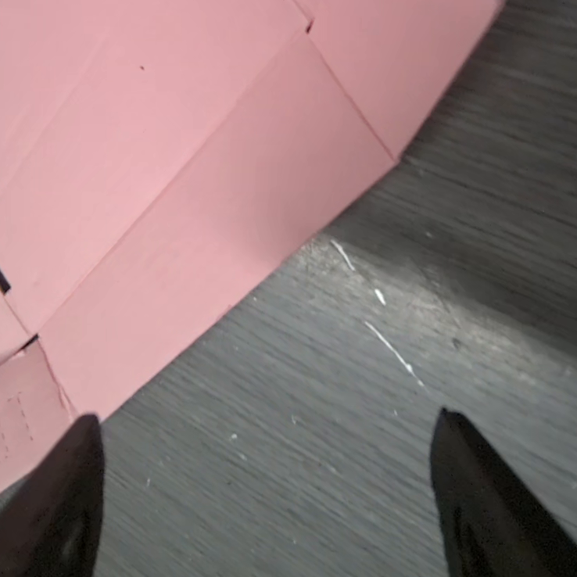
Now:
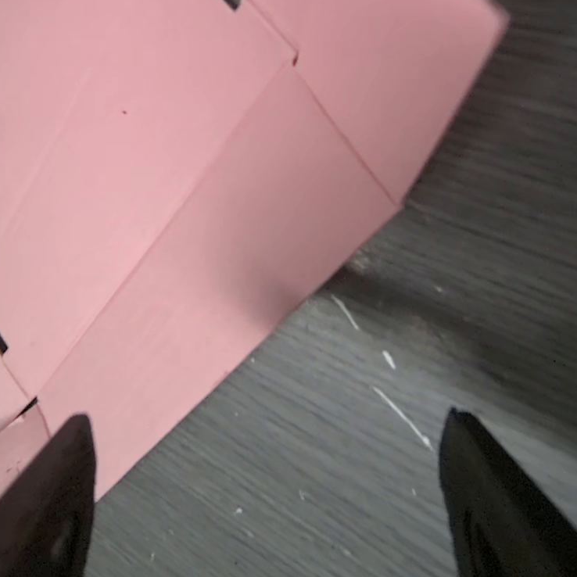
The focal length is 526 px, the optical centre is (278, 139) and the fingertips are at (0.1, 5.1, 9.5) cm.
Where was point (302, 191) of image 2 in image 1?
[311, 144]
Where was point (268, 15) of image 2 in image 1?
out of view
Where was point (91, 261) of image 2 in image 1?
[105, 205]
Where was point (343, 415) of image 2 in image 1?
[335, 346]
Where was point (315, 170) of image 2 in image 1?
[321, 128]
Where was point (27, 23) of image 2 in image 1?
out of view
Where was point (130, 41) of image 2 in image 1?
[155, 1]
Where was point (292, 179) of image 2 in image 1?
[301, 133]
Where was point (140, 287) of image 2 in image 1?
[152, 229]
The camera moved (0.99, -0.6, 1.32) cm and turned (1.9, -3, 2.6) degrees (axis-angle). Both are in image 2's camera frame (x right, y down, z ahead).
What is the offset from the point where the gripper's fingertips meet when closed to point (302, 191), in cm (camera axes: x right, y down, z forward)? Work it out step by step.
Match in image 1: (311, 144)
Lens distortion: small
Corrected for the turn = (311, 144) rotated by (-1.9, 3, -2.6) degrees = (339, 159)
Shift in x = 339 - 302 = 37 px
Pixels from centre = 339 - 278 = 61 px
Depth = (focal length × move right - pixels from centre × move ahead) / shift = (526 × 0.99 - 61 × 1.32) / 37 = (520.74 - 80.52) / 37 = 440.22 / 37 = 11.9 cm
Right of the camera = (x - centre x) × depth / focal length = (302 - 278) × 11.9 / 526 = 0.5 cm
Down from the camera = (y - centre y) × depth / focal length = (191 - 139) × 11.9 / 526 = 1.2 cm
From the fingertips = (right, down, depth) - fingertips = (0.5, 1.2, 11.9) - (0.1, 5.1, 9.5) = (0.4, -3.9, 2.4) cm
Between the fingers? no
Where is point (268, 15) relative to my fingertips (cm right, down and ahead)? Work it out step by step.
Match in image 1: out of view, so can't triangulate
Depth ≈ 11.1 cm
Right of the camera ≈ -0.2 cm
Down from the camera ≈ -2.4 cm
From the fingertips = (right, down, depth) - fingertips = (-0.2, -2.4, 11.1) - (0.1, 5.1, 9.5) = (-0.3, -7.5, 1.6) cm
Between the fingers? no
